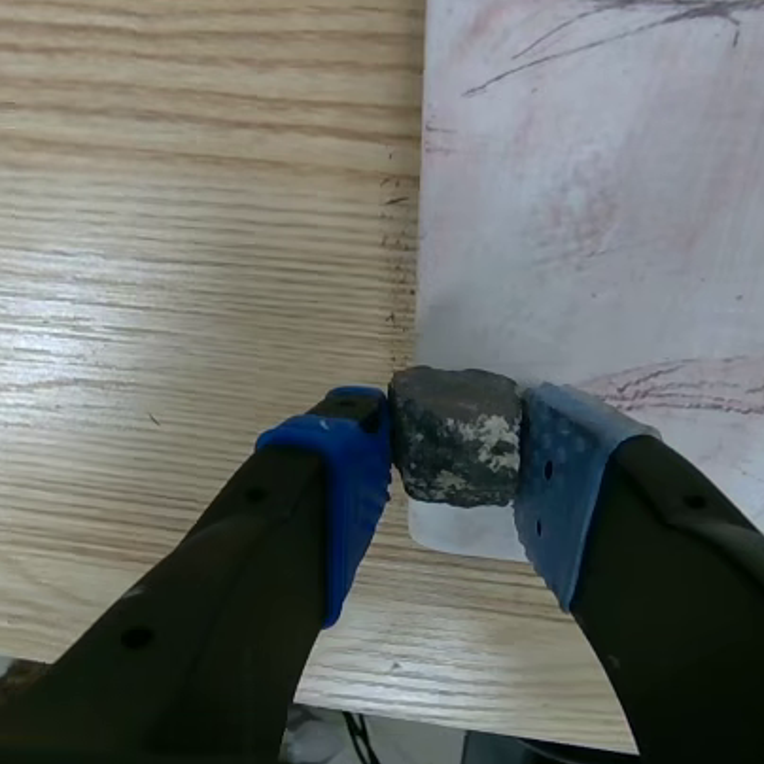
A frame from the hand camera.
Q1. Tell me how far into the scene the small dark grey mineral at (458, 437) sits, measured from the camera. [inches] Roughly is fine. Spell it out.
A1. Five inches.

Q2. Does the small dark grey mineral at (458, 437) have a width larger than 0.4 inches?
A2. Yes.

Q3. How far off is the white streak plate at (662, 176) from whoever took this picture, in inches? Roughly is fine. Spell it out.
A3. Four inches.

